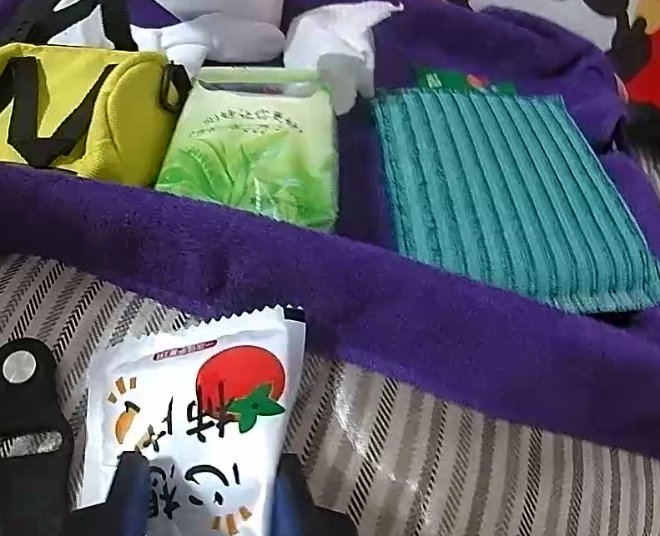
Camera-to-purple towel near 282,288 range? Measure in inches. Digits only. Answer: 5.2
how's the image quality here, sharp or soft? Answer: a bit soft and grainy
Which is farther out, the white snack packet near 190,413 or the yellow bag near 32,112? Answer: yellow bag
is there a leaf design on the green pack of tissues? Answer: yes, green leaves
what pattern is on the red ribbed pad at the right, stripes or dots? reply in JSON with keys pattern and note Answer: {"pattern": "stripes", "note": "the ribbed pad is teal, not red"}
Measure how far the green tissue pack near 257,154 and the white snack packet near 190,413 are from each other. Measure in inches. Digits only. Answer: 3.1
